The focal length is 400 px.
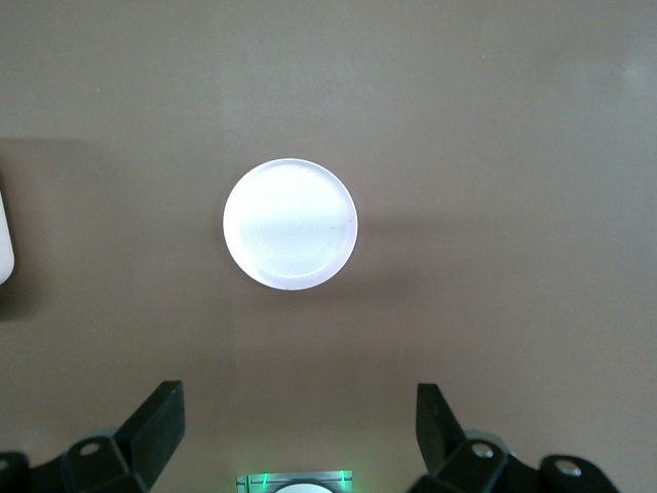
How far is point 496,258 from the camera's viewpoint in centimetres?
59.3

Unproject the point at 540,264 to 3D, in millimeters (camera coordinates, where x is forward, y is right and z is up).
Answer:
(598, 317, -24)

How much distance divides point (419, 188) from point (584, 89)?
10.22 inches

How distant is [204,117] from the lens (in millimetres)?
530

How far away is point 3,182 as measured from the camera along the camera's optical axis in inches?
21.25

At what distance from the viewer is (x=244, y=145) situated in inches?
21.28

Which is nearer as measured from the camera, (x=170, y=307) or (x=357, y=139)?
(x=357, y=139)

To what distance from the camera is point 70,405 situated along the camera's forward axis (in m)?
0.626

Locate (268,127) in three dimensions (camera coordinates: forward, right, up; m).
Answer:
(0.536, -0.085, 0.163)

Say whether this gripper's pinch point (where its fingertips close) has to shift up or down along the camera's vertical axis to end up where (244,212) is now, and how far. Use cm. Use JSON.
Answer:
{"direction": "up", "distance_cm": 11.1}

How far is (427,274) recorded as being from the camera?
0.595 meters

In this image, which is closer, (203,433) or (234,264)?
(234,264)

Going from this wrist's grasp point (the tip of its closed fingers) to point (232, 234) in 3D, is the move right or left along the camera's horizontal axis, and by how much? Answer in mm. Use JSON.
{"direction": "left", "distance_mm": 128}

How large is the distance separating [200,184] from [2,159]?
0.872ft

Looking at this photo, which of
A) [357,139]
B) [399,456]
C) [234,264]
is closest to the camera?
[357,139]

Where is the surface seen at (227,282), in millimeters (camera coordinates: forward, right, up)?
(587, -153, -51)

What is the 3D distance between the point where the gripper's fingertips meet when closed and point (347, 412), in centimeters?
52.7

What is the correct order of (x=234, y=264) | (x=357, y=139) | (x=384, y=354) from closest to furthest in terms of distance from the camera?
(x=357, y=139) < (x=234, y=264) < (x=384, y=354)

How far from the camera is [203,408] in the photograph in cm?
63.6

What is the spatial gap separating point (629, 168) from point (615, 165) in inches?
0.89

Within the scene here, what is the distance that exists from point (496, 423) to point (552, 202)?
0.374m

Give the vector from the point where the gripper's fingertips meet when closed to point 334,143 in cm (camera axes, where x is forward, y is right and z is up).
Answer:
(38.0, 1.5, 20.4)

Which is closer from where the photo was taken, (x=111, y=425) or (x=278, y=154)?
(x=278, y=154)

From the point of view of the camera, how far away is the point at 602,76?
535mm

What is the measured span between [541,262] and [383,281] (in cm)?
24.1

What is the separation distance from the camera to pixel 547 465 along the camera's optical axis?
99 millimetres

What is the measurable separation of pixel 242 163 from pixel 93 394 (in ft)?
1.437
